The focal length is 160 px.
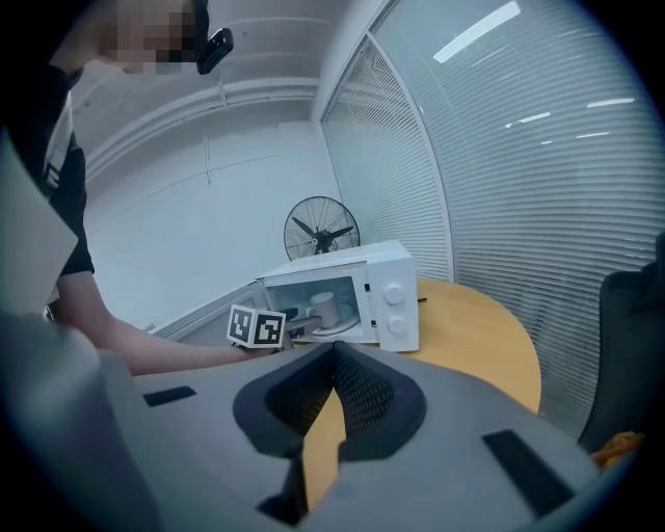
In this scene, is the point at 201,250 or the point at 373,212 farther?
the point at 201,250

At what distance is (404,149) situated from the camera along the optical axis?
2.324ft

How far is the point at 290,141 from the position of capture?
1538 millimetres

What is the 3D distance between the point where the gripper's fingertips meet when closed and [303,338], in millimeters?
409

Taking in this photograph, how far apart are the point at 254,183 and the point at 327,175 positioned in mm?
808

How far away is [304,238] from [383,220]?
723 mm

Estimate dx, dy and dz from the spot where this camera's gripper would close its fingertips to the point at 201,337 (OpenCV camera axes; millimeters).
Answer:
(-292, 110, 169)

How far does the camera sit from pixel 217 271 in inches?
57.54

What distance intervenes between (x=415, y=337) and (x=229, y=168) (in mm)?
2094

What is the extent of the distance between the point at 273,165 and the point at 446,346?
6.622ft

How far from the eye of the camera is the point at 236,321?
0.246 meters

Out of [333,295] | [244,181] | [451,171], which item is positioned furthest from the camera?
[244,181]

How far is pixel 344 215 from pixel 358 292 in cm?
97.8

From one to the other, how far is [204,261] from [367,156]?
1.837 m

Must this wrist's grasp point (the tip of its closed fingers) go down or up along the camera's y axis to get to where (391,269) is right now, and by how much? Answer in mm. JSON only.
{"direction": "up", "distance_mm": 44}

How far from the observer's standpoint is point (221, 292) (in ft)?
4.896

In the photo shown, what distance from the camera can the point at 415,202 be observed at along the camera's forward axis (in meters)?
0.787

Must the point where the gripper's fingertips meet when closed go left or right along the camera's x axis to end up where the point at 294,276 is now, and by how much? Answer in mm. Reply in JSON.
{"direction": "left", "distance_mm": 100}

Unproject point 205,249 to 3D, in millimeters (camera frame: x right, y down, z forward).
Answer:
(-1363, -163, 1397)

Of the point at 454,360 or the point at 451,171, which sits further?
the point at 451,171

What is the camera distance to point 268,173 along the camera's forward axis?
4.975 feet

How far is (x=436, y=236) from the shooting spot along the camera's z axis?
72.3 cm

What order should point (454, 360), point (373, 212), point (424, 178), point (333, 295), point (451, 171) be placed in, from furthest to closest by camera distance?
point (373, 212), point (424, 178), point (451, 171), point (333, 295), point (454, 360)

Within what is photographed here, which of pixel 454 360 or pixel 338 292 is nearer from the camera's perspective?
pixel 454 360

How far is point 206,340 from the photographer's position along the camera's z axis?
0.938ft

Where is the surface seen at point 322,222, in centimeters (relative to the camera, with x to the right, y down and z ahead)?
(-9.7, -37.5, 136.2)

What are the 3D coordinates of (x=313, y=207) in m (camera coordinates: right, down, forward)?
(-0.178, -0.507, 1.323)
